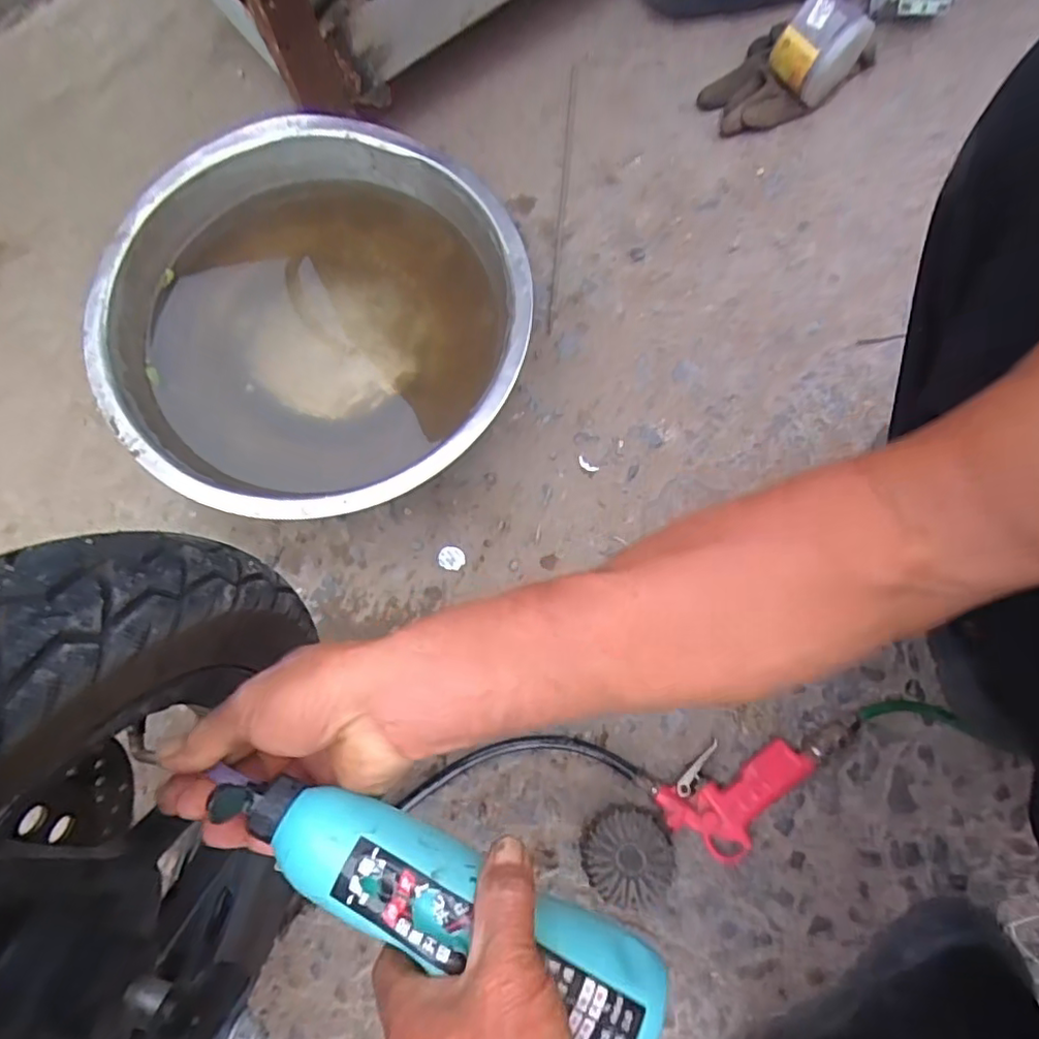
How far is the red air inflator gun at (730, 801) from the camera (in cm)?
50.1
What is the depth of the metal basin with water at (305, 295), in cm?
58.8
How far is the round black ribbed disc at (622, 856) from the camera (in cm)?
48.6
